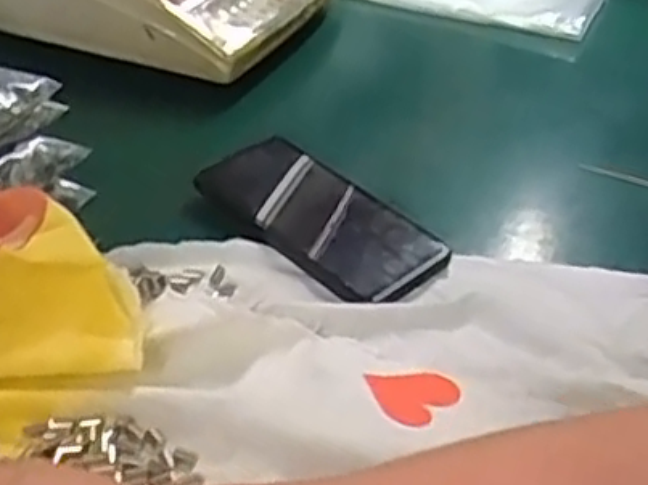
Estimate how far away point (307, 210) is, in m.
0.57
